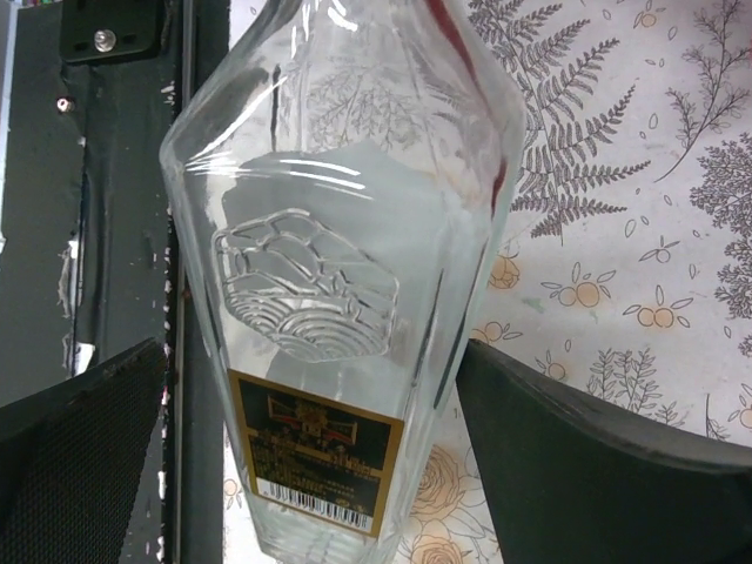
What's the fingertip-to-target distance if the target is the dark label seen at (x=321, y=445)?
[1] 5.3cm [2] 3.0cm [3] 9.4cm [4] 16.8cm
2
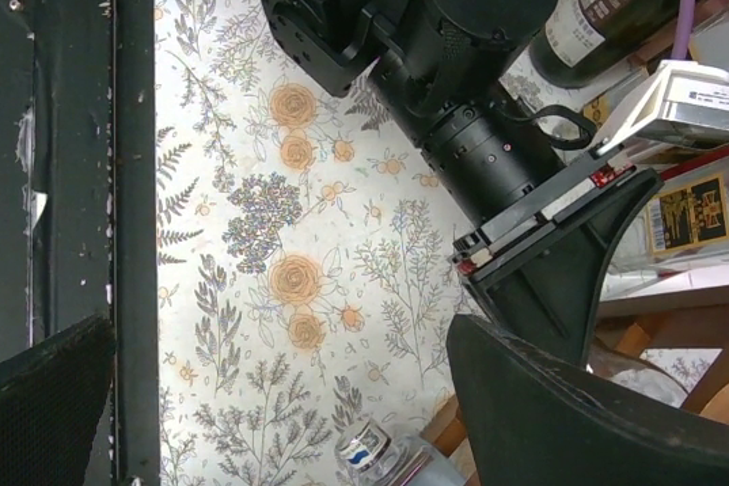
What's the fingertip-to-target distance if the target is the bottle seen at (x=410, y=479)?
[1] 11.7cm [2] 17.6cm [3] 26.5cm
3
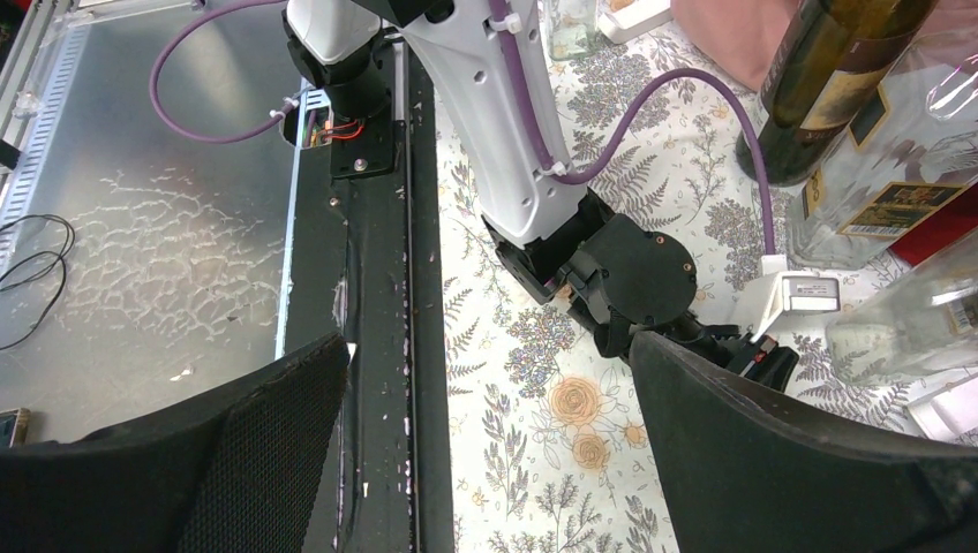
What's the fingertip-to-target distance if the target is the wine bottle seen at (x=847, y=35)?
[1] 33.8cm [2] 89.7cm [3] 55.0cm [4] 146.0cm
1
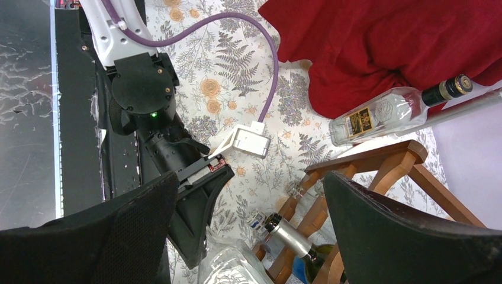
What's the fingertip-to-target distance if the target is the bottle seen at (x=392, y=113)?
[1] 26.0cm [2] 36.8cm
2
